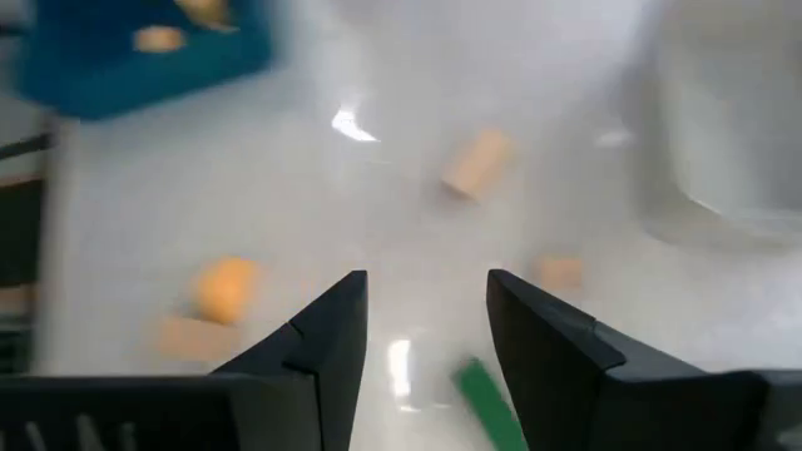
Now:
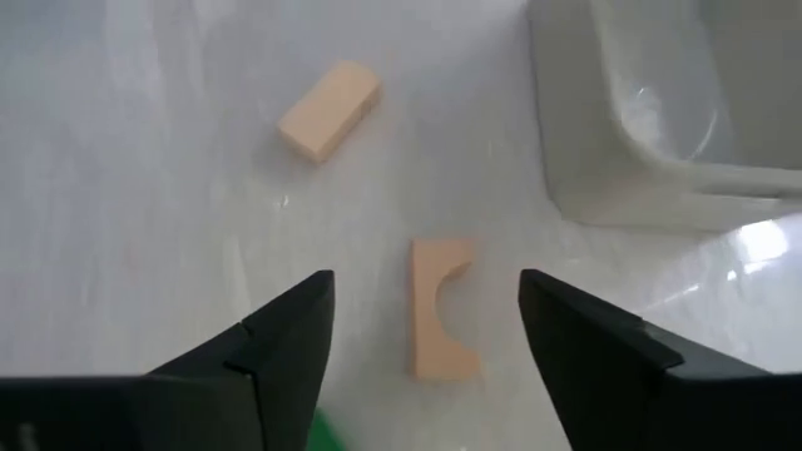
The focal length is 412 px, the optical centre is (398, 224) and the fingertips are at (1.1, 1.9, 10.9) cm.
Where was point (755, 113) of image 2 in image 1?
out of view
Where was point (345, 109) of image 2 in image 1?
[487, 163]
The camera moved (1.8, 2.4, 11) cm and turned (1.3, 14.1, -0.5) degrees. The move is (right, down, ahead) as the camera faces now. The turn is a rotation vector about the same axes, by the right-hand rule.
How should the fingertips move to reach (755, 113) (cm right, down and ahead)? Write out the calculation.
Match in image 1: out of view, so can't triangulate
Depth ≈ 23.3 cm
Right of the camera ≈ 20.4 cm
Down from the camera ≈ -6.4 cm
Offset = (right, down, depth) - fingertips = (20.4, -6.4, 23.3) - (1.1, 1.9, 10.9) = (19.3, -8.3, 12.4) cm
Would closing now pinch that exact spot? no
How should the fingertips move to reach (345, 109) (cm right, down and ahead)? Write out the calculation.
Match in image 1: (487, 163)
Lens distortion: small
Corrected for the turn = (487, 163) rotated by (-1.3, -14.1, 0.5) degrees = (385, 174)
Parallax in y = 174 - 109 = 65 px
Pixels from centre = 174 - 224 = -50 px
Depth = (focal length * move down - pixels from centre * move ahead) / parallax = (412 * 2.4 - (-50) * 11) / 65 = (988.8 - (-550)) / 65 = 1538.8 / 65 = 23.7 cm
Right of the camera = (x - centre x) * depth / focal length = (345 - 398) * 23.7 / 412 = -3.0 cm
Down from the camera = (y - centre y) * depth / focal length = (109 - 224) * 23.7 / 412 = -6.6 cm
Offset = (right, down, depth) - fingertips = (-3.0, -6.6, 23.7) - (1.1, 1.9, 10.9) = (-4.1, -8.5, 12.8) cm
Would closing now pinch that exact spot? no
